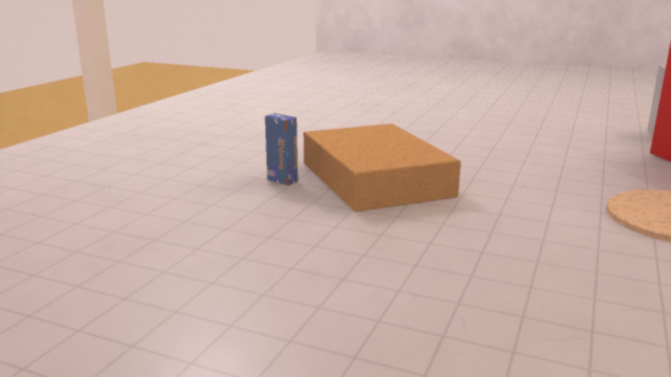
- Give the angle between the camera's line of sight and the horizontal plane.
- 20°.
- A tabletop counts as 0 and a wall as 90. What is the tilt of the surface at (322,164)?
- 90°.
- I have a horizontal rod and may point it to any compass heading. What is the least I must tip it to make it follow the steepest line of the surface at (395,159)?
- 0°.
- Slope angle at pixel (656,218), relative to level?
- 0°.
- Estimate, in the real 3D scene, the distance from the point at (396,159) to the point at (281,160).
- 0.091 meters.
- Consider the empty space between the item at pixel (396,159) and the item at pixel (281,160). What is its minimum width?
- 0.018 meters.
